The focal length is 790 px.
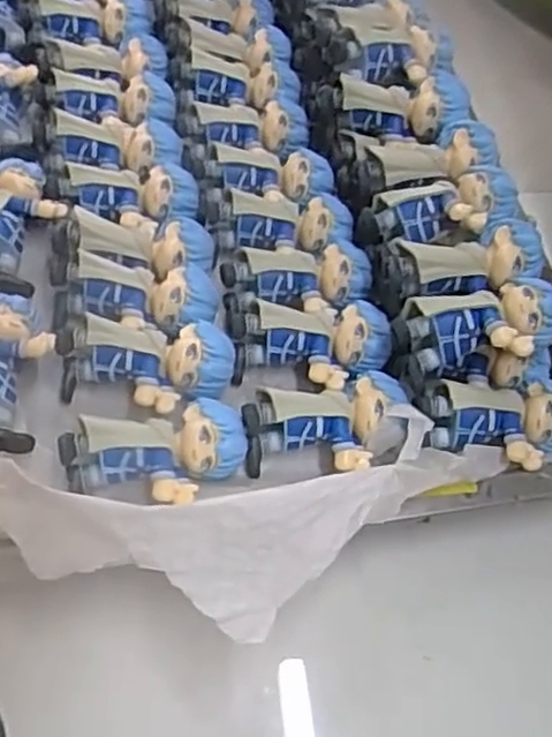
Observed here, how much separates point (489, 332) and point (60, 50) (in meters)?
0.24

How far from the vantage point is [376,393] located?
28.5cm

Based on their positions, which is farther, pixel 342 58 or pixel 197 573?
pixel 342 58

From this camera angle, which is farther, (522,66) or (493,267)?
(522,66)

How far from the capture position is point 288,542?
0.23m

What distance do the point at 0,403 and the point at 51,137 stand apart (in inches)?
5.41

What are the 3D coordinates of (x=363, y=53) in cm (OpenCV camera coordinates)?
(3.9, -14.1, 36.3)

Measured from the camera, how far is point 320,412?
27.9 cm

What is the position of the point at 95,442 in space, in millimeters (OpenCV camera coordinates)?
(-60, 25, 265)

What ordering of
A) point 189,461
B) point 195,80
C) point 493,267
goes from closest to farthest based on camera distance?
point 189,461 < point 493,267 < point 195,80

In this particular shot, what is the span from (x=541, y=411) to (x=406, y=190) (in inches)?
4.01

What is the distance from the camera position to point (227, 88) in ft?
1.26

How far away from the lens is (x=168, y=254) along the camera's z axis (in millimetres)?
322

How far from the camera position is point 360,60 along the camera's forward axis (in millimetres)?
365

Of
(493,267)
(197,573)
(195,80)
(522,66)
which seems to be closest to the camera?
(197,573)

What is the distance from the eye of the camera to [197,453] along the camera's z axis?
0.27 meters

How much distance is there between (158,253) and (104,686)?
0.17m

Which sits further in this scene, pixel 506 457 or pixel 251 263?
pixel 251 263

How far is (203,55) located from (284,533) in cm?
25.5

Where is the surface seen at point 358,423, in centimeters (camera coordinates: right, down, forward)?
(3.0, 2.0, 28.3)

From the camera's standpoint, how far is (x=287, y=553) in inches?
8.89

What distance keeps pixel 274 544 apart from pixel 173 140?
21.2 centimetres

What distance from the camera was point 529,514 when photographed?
0.29 metres
